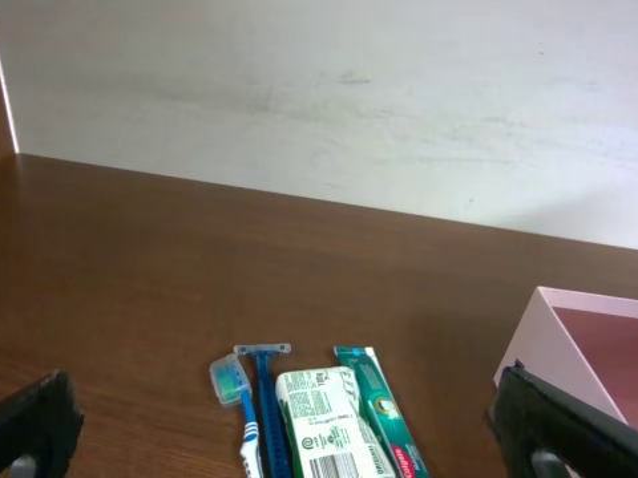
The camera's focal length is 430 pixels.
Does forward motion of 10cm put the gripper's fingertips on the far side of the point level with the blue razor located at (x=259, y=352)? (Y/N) N.
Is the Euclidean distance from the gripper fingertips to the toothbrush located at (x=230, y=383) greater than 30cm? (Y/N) N.
